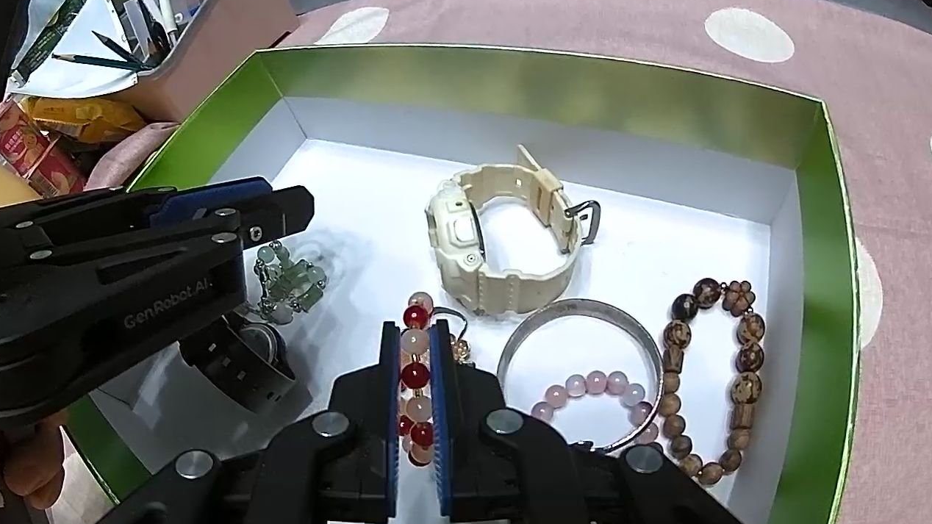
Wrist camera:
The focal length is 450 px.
Camera stays still; the box at (711, 175) moves. Right or left to be horizontally centred? left
The cream watch stays where it is. Does the box at (711, 175) need to be moved left or right to reach it? left
Does the cream watch come in wider than 100 mm? no
